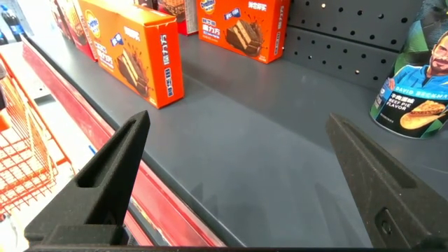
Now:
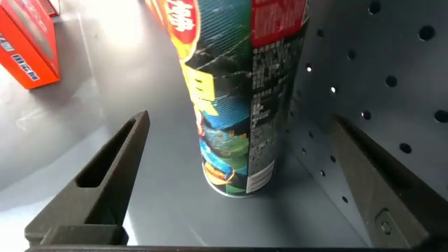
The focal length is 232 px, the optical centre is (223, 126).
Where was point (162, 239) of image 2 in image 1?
hidden
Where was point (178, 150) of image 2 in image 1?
[324, 106]
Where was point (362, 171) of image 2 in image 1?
on the gripper
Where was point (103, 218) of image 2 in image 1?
on the gripper
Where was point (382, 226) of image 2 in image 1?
on the gripper
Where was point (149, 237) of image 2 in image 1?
hidden
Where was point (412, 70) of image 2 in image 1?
out of view
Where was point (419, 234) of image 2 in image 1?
on the gripper
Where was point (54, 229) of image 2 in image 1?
on the gripper
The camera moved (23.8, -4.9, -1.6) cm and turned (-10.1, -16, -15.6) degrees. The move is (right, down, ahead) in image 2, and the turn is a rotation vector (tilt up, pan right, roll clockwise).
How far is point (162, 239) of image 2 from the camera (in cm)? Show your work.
Match in image 1: hidden, so can't triangulate
Depth ≈ 18.6 cm
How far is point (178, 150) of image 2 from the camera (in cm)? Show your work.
Match in image 1: (324, 106)
Lens distortion: small
Without the rotation = (324, 106) rotated by (10.1, 16, 15.6) degrees = (426, 101)
Parallax in x = 426 - 178 = 248 px
Pixels from centre = 426 - 223 = 203 px
Depth = (focal length · move right - pixels from centre · move ahead) / parallax = (232 · 23.8 - 203 · (-1.6)) / 248 = (5521.6 - (-324.8)) / 248 = 5846.4 / 248 = 23.6 cm
